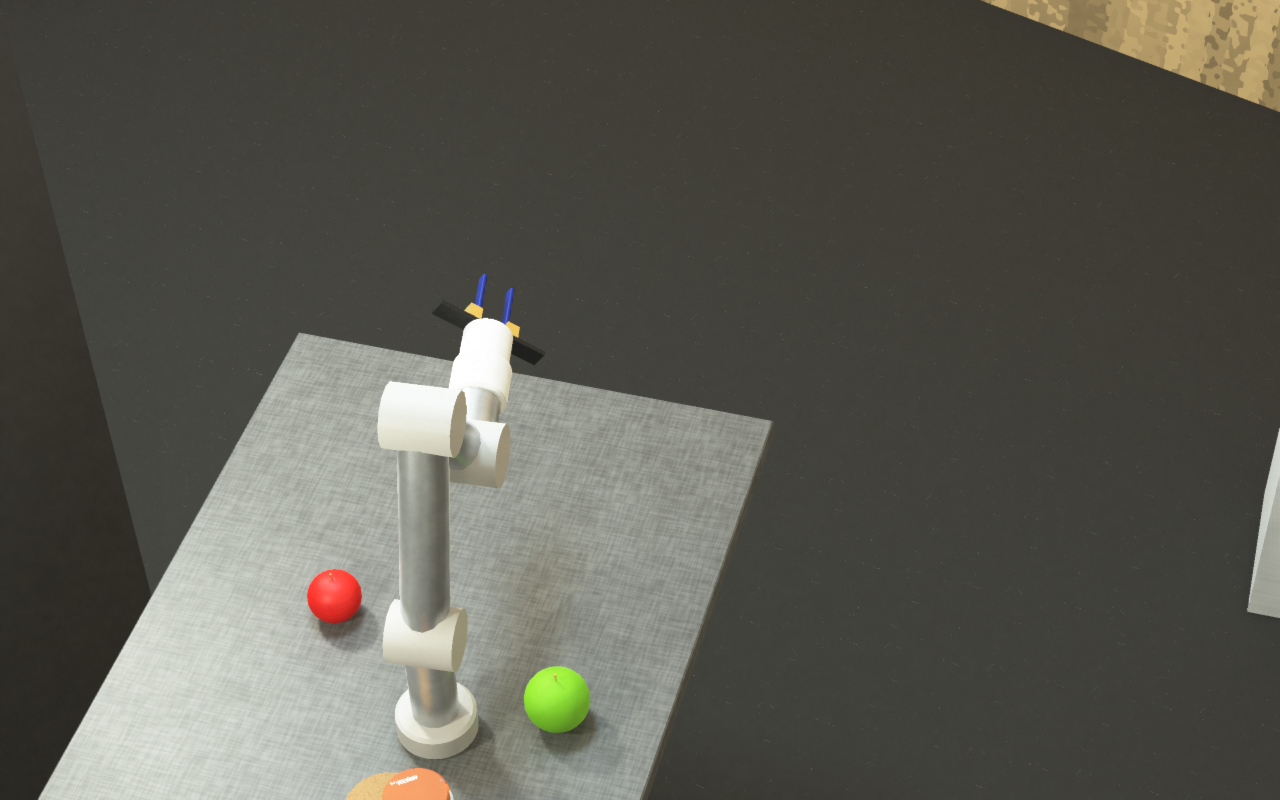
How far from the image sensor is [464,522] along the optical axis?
2.94 meters

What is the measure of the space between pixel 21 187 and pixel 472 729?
956 millimetres

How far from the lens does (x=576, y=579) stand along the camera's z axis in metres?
2.87

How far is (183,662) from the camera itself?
279.6cm

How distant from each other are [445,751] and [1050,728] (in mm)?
1285

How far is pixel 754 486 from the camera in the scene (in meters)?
3.00

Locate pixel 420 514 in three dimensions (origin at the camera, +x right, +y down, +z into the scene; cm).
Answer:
(-22.6, 11.8, 250.1)

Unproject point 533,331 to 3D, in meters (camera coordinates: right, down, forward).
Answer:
(-0.189, -0.121, 4.295)

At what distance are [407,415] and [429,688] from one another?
34.9 cm

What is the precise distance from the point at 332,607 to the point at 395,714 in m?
0.17

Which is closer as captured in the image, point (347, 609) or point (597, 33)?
point (347, 609)

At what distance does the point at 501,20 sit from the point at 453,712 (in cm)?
253.9

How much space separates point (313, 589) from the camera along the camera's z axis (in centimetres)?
280.3

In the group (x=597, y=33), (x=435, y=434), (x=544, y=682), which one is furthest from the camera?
(x=597, y=33)

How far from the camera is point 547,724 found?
2676 millimetres

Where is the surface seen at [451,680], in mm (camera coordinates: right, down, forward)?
(-205, 305, 2640)

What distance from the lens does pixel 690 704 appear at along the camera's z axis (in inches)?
145.62

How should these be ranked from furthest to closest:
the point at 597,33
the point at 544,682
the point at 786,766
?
the point at 597,33
the point at 786,766
the point at 544,682

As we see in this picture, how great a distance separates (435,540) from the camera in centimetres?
252.1

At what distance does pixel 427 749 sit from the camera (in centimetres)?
267.4

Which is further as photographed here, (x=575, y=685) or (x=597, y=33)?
(x=597, y=33)

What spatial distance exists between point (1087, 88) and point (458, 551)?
2283mm
